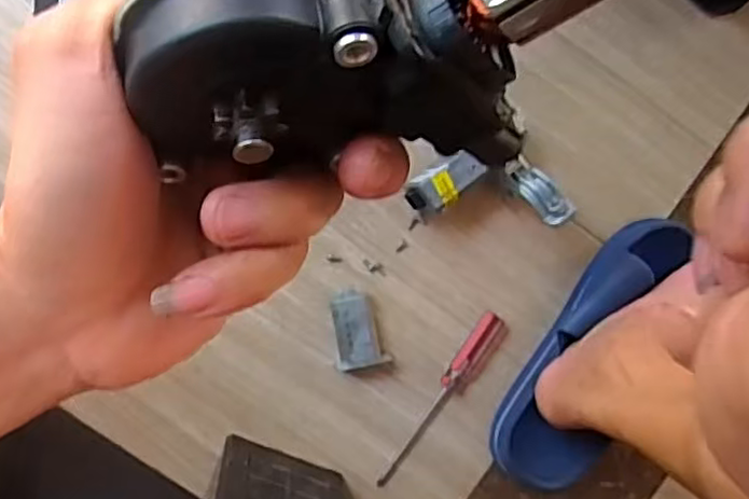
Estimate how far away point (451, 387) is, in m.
0.66
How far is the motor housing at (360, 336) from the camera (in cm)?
65.9
